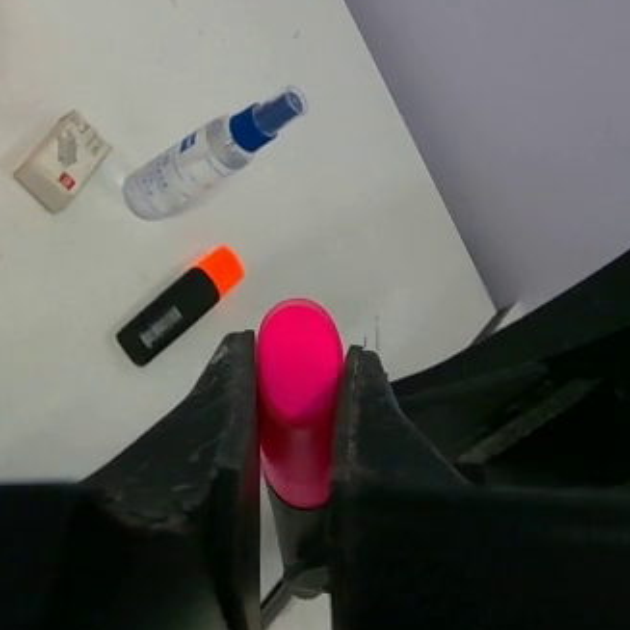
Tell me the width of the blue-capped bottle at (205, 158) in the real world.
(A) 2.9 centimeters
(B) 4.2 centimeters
A
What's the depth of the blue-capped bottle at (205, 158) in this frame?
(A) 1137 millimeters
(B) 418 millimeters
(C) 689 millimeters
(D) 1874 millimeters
B
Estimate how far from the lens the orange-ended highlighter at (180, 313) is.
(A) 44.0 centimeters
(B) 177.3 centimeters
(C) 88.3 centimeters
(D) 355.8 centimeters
A
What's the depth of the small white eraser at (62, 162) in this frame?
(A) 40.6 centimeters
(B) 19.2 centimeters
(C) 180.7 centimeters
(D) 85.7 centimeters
A
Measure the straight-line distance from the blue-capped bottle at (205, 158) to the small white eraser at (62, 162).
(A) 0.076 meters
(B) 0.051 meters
A
